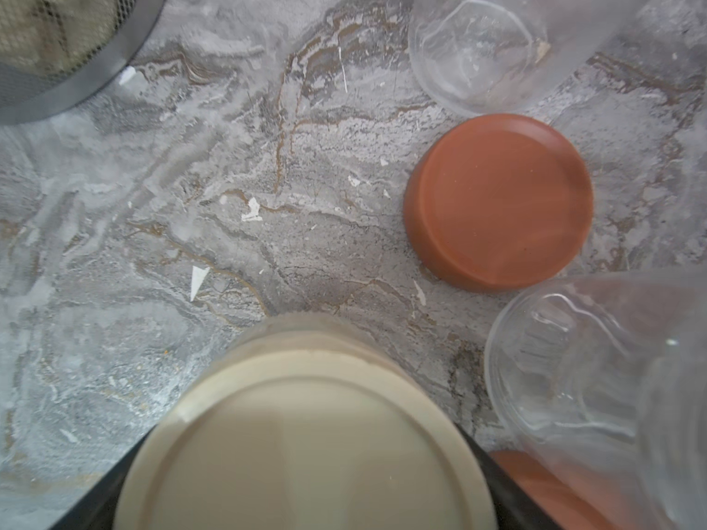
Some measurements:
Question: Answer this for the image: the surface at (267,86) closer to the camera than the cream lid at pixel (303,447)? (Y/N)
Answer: N

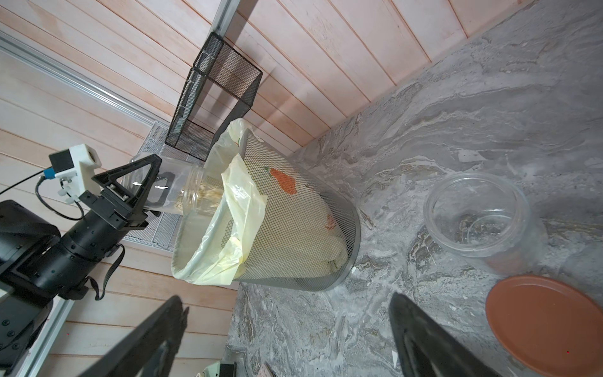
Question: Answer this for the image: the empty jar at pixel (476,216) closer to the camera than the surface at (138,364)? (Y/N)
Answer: N

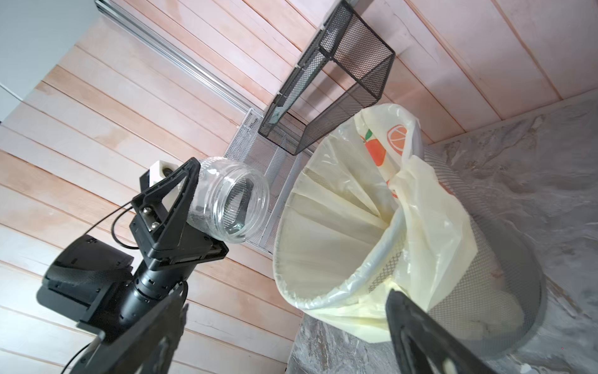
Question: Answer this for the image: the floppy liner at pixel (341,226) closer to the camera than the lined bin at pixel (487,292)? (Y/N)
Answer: N

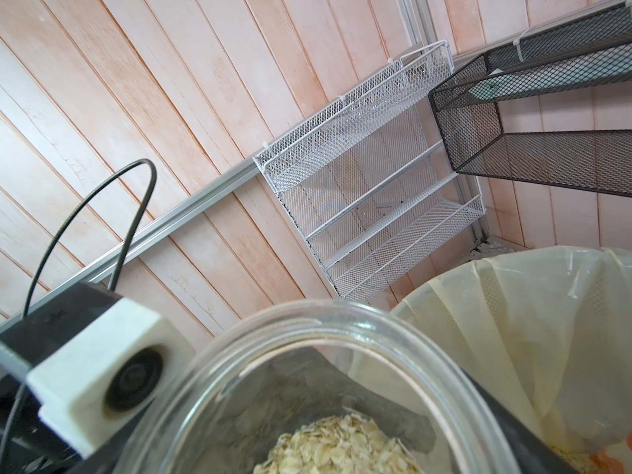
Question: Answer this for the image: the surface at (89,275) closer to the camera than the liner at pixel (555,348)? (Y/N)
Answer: N

